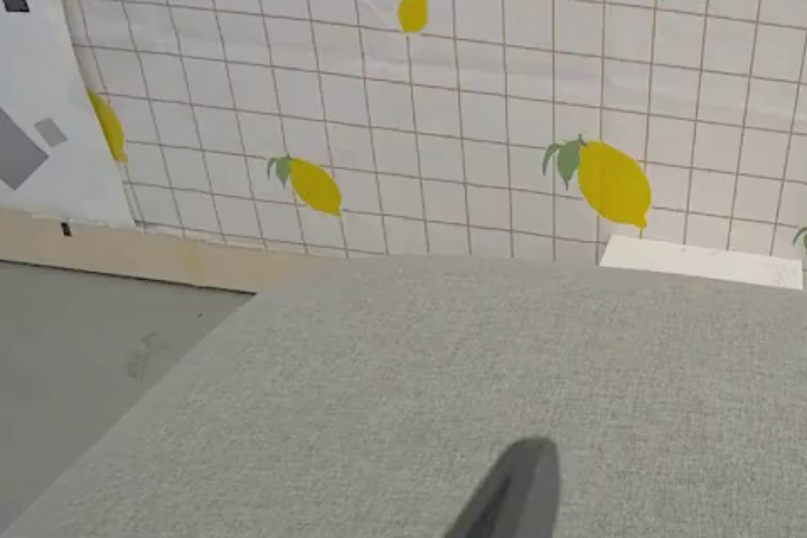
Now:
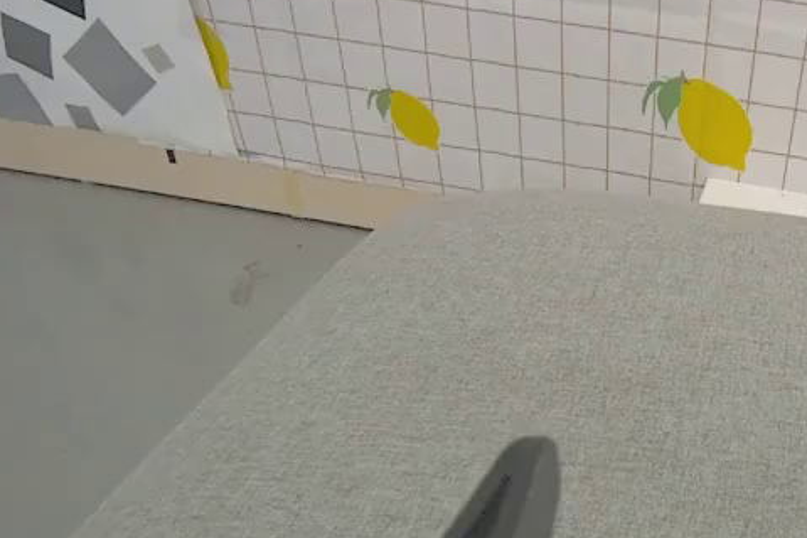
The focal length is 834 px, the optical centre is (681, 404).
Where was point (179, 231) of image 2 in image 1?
[75, 305]
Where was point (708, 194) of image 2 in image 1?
[611, 251]
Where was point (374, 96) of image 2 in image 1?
[274, 165]
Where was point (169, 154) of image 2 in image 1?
[63, 227]
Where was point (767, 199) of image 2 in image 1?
[670, 254]
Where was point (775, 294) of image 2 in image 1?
[640, 349]
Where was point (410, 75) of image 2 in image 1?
[309, 143]
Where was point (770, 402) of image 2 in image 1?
[627, 454]
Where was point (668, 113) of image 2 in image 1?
[568, 174]
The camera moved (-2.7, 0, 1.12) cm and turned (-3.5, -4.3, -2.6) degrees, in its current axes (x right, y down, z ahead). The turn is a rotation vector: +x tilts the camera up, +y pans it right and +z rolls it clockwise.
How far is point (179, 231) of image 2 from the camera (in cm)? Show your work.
In image 1: (75, 305)
Lens distortion: too large to triangulate
Estimated depth ~ 97.4 cm
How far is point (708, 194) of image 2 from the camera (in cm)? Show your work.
In image 1: (611, 251)
Lens distortion: small
With the camera's turn undone = (611, 251) rotated by (3.5, 4.3, 2.6) degrees = (681, 197)
Disparity in x = 681 - 708 = -27 px
Pixels from centre = 681 - 681 = 0 px
Depth = (focal length * move right - pixels from centre * move ahead) / disparity = (834 * (-2.7) - 0 * 1.12) / (-27) = (-2251.8 - 0) / (-27) = -2251.8 / (-27) = 83.4 cm
